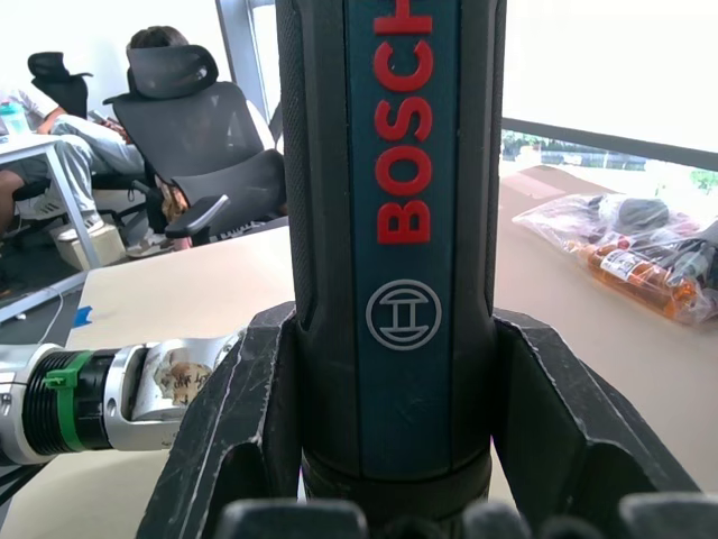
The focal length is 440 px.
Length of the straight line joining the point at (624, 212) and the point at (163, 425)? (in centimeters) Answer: 51.5 centimeters
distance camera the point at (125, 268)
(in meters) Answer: 0.618 meters
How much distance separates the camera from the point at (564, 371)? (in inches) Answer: 2.5 inches
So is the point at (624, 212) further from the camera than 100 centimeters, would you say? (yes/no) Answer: no
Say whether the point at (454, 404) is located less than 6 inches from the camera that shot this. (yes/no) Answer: yes
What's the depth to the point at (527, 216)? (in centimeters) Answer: 59.9 centimeters
